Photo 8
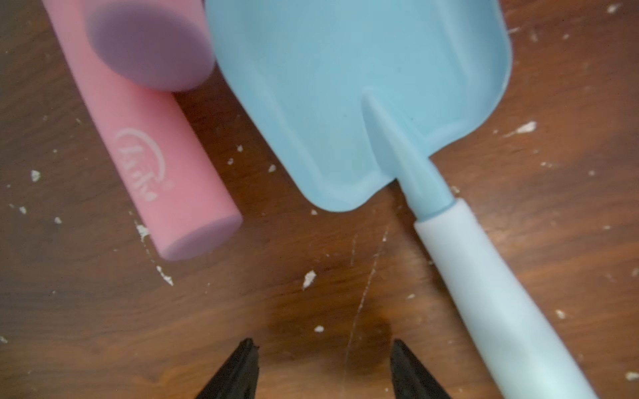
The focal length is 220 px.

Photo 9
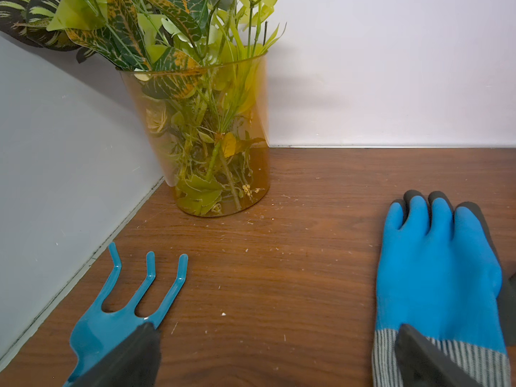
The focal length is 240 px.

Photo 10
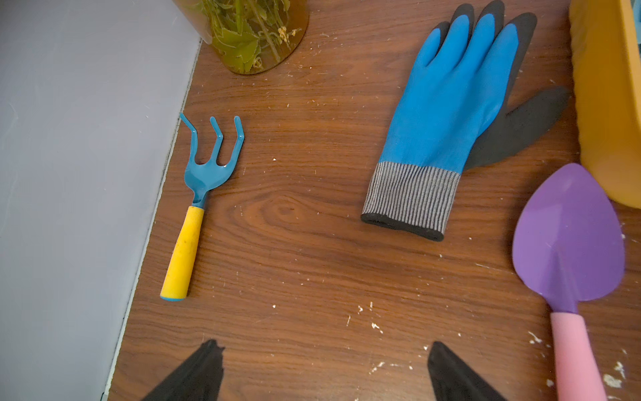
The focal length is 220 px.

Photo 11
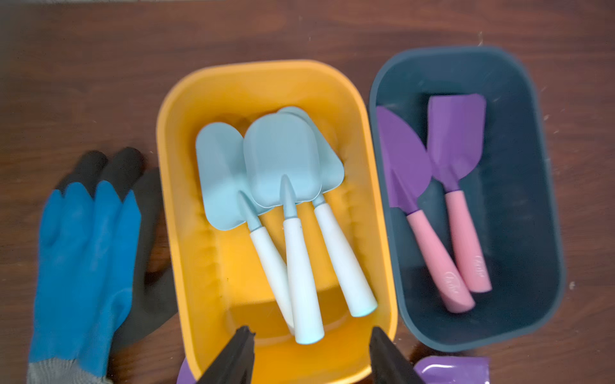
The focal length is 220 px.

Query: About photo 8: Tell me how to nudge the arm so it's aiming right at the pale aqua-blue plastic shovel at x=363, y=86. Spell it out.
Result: Two centimetres right and nine centimetres up.
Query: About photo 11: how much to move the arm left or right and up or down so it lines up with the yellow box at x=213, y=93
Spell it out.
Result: Eight centimetres left and nine centimetres up.
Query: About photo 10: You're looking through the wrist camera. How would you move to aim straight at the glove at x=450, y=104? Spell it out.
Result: Thirteen centimetres right and eight centimetres up.
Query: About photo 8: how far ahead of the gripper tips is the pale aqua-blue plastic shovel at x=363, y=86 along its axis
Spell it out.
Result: Three centimetres.
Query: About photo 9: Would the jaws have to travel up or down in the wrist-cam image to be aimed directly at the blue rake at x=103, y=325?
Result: Down.
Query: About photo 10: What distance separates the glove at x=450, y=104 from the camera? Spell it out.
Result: Twenty-two centimetres.
